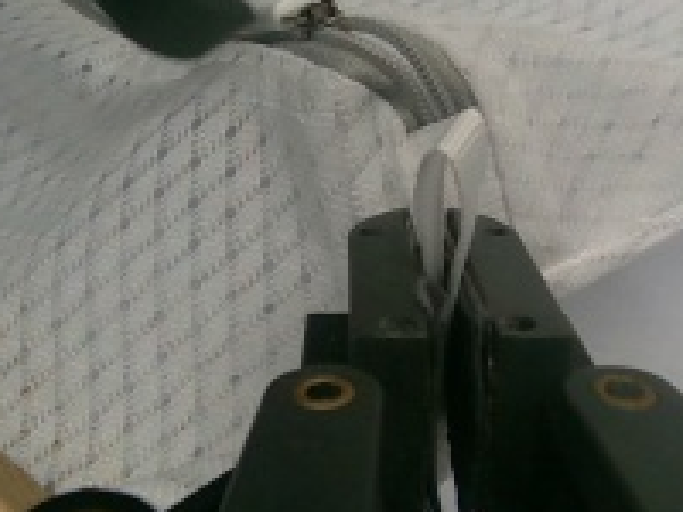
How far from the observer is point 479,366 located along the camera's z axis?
78 millimetres

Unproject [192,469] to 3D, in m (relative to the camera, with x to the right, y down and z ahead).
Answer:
(-0.024, 0.035, 0.124)

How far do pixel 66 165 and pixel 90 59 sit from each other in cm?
3.1

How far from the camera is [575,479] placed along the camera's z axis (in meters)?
0.065

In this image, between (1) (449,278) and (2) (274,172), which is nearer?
(1) (449,278)

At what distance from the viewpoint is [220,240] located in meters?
0.130

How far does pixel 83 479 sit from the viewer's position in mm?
128

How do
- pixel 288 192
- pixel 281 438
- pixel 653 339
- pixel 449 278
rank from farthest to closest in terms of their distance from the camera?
pixel 653 339, pixel 288 192, pixel 449 278, pixel 281 438

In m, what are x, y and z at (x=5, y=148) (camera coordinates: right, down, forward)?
(-0.077, -0.025, 0.172)

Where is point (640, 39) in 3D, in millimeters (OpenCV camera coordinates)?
(75, -55, 183)

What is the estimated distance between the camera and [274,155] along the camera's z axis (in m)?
0.125

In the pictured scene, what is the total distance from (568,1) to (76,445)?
15.8cm

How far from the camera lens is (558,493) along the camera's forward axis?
0.074 m

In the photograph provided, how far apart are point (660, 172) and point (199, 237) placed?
0.290 ft

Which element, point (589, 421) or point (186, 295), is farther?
point (186, 295)

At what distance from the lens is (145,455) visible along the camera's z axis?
4.98 inches

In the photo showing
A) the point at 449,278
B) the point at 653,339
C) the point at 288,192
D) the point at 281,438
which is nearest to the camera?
the point at 281,438

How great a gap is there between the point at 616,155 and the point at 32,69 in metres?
0.137

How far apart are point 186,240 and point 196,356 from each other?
0.068 ft

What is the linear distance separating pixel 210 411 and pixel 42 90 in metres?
0.096

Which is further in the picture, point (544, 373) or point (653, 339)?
point (653, 339)

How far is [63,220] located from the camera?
0.153 m

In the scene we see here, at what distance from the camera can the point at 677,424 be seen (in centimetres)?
6.5
